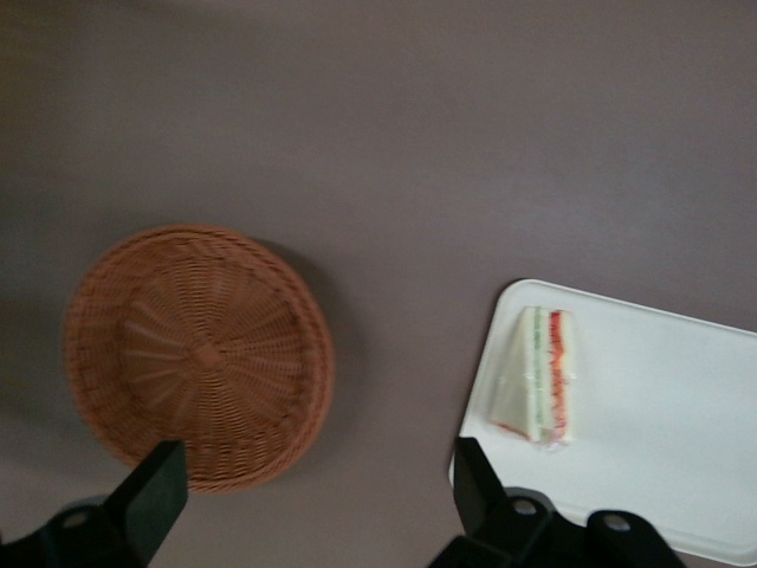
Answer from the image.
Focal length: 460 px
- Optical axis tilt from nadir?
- 9 deg.
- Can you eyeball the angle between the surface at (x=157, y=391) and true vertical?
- 88 deg.
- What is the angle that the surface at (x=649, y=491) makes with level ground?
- 0 deg.
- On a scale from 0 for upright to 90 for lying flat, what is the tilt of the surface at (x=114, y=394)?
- 39 deg.
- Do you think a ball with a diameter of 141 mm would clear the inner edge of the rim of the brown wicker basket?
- Yes.
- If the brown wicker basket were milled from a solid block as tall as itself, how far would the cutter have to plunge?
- 46 mm.
